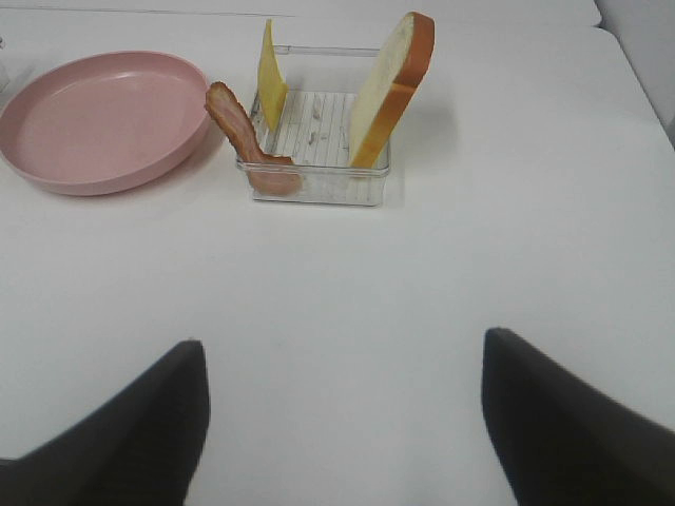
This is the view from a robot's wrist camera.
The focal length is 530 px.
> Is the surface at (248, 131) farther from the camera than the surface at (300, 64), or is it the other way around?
surface at (300, 64)
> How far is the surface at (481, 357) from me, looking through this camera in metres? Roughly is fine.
0.38
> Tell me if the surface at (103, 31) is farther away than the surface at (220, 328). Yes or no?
yes
